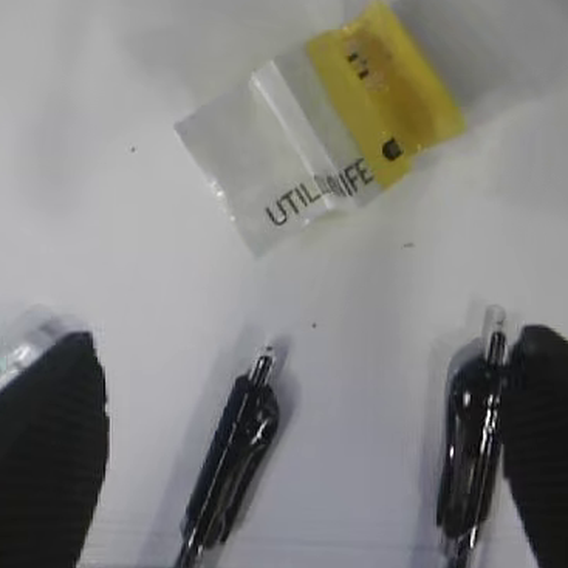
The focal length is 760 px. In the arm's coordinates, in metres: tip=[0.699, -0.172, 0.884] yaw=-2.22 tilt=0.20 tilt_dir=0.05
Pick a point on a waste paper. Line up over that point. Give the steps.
Waste paper: pixel (322, 127)
Going straight down, the gripper lands at: (330, 218)
Error right in the image ≈ -0.002 m
Error up in the image ≈ 0.025 m
Image right, in the arm's axes = (cos(yaw), sin(yaw)) = (cos(-2.22), sin(-2.22)) = (-0.605, -0.797)
Image up, in the arm's axes = (-sin(yaw), cos(yaw)) = (0.797, -0.605)
Move = error right × image right + error up × image up = -0.002 × (-0.605, -0.797) + 0.025 × (0.797, -0.605) = (0.021, -0.014) m
Target = tip + move = (0.699, -0.172) + (0.021, -0.014) = (0.720, -0.186) m
Length of the move = √(0.021² + (-0.014)²) = 0.025 m
Lined up before moving (within 0.02 m)? 0.025 ≥ 0.02, so no
